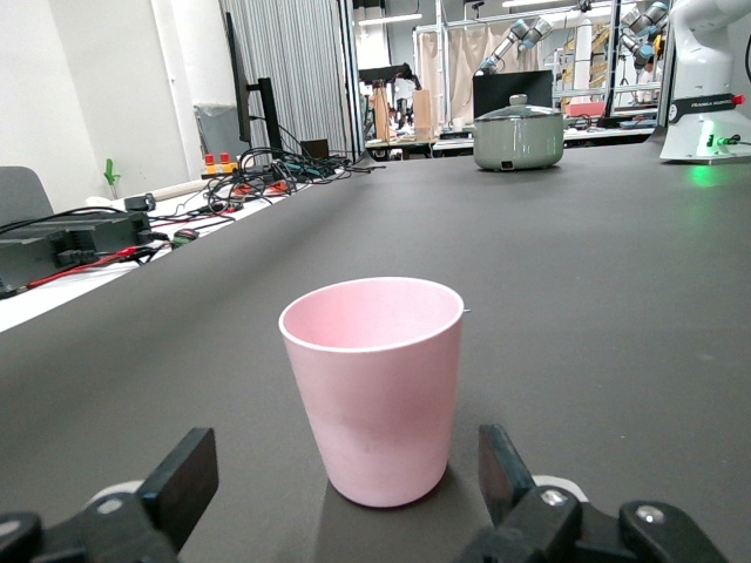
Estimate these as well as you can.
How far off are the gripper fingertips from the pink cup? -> roughly 1.4 centimeters
